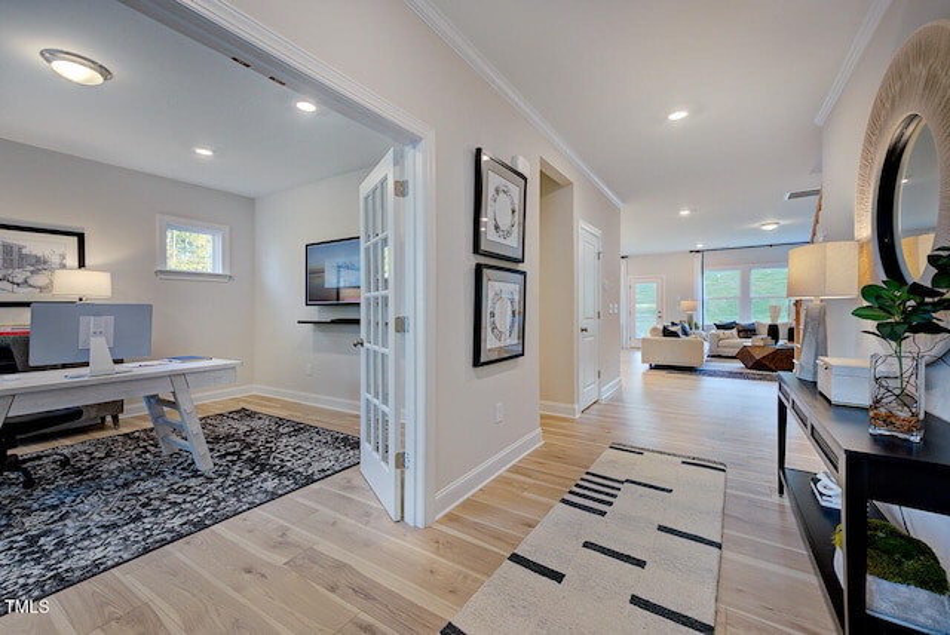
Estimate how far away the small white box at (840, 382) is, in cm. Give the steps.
Endpoints: (816, 382), (870, 382)
Physical span ≈ 20.1 cm
Span in pixels = 870 - 816 = 54 px
Focal length ≈ 390 px
Distance from the camera = focal length · physical span / span in pixels = 390 · 20.1 / 54 = 145.2 cm
